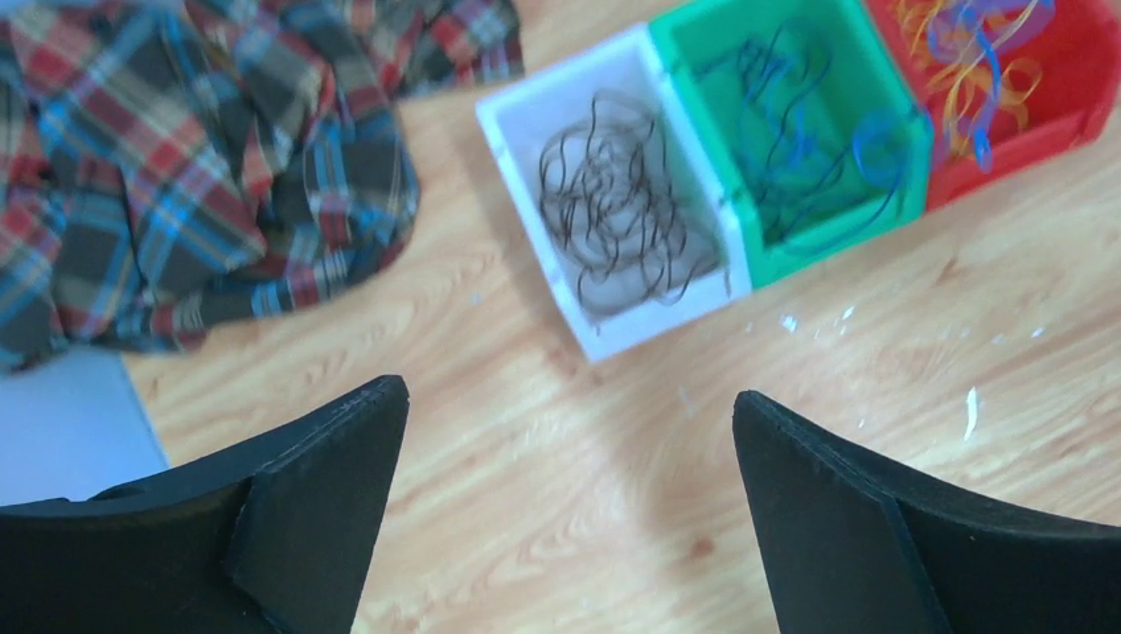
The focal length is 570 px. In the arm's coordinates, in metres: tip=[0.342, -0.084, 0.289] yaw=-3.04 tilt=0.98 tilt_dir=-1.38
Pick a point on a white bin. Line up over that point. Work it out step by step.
White bin: at (538, 105)
Where the gripper would land: (620, 385)
Gap right in the image ≈ -0.052 m
Gap up in the image ≈ 0.183 m
Image right, in the arm's axes = (cos(yaw), sin(yaw)) = (cos(-3.04), sin(-3.04)) = (-0.995, -0.101)
Image up, in the arm's axes = (-sin(yaw), cos(yaw)) = (0.101, -0.995)
Move = gap right · image right + gap up · image up = -0.052 · (-0.995, -0.101) + 0.183 · (0.101, -0.995) = (0.070, -0.177) m
Goal = tip + move = (0.342, -0.084) + (0.070, -0.177) = (0.412, -0.261) m
Length of the move = √(0.070² + (-0.177)²) = 0.190 m
Lined up before moving (within 0.02 m)? 0.190 ≥ 0.02, so no
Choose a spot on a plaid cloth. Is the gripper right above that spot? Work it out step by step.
Plaid cloth: at (208, 177)
Where the gripper would land: (620, 385)
Gap right in the image ≈ -0.296 m
Gap up in the image ≈ 0.145 m
Image right, in the arm's axes = (cos(yaw), sin(yaw)) = (cos(-3.04), sin(-3.04)) = (-0.995, -0.101)
Image up, in the arm's axes = (-sin(yaw), cos(yaw)) = (0.101, -0.995)
Move = gap right · image right + gap up · image up = -0.296 · (-0.995, -0.101) + 0.145 · (0.101, -0.995) = (0.309, -0.114) m
Goal = tip + move = (0.342, -0.084) + (0.309, -0.114) = (0.651, -0.198) m
Length of the move = √(0.309² + (-0.114)²) = 0.329 m
Lined up (within 0.02 m)? 0.329 ≥ 0.02, so no
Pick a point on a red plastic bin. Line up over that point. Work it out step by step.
Red plastic bin: at (1076, 46)
Where the gripper would land: (620, 385)
Gap right in the image ≈ 0.280 m
Gap up in the image ≈ 0.211 m
Image right, in the arm's axes = (cos(yaw), sin(yaw)) = (cos(-3.04), sin(-3.04)) = (-0.995, -0.101)
Image up, in the arm's axes = (-sin(yaw), cos(yaw)) = (0.101, -0.995)
Move = gap right · image right + gap up · image up = 0.280 · (-0.995, -0.101) + 0.211 · (0.101, -0.995) = (-0.257, -0.238) m
Goal = tip + move = (0.342, -0.084) + (-0.257, -0.238) = (0.085, -0.322) m
Length of the move = √((-0.257)² + (-0.238)²) = 0.350 m
Lined up before moving (within 0.02 m)? 0.350 ≥ 0.02, so no
